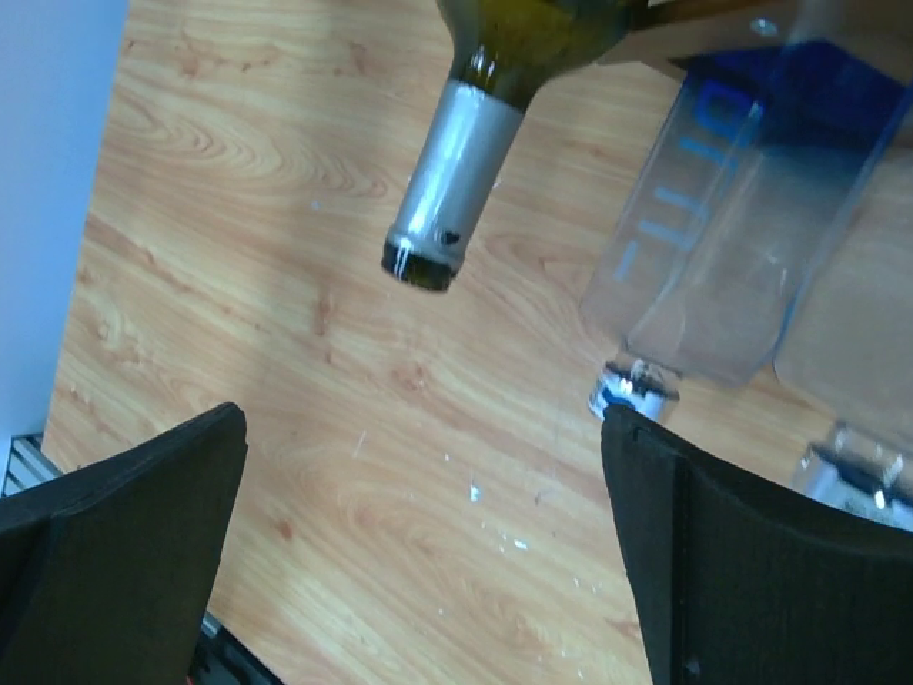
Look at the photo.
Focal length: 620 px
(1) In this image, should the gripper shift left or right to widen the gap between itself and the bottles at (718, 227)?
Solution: left
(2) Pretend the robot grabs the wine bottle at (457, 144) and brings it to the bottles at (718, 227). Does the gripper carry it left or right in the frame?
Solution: right
